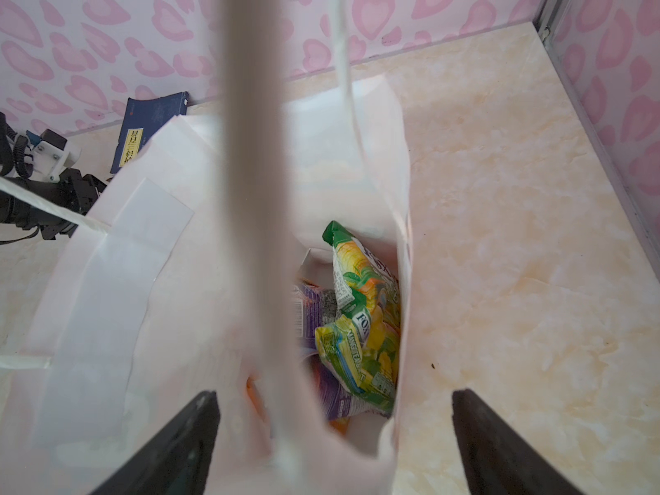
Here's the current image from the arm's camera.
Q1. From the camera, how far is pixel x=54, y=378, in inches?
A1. From the viewpoint of this photo, pixel x=54, y=378 is 5.1 in away.

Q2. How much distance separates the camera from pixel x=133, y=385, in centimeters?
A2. The distance from the camera to pixel x=133, y=385 is 16.4 cm.

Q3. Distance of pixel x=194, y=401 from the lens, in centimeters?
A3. Looking through the camera, pixel x=194, y=401 is about 8.8 cm away.

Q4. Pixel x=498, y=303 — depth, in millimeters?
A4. The distance between the lens and pixel x=498, y=303 is 326 mm.

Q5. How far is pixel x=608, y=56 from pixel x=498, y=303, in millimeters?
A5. The segment joining pixel x=608, y=56 and pixel x=498, y=303 has a length of 385 mm.

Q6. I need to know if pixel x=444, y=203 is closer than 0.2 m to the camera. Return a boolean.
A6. False

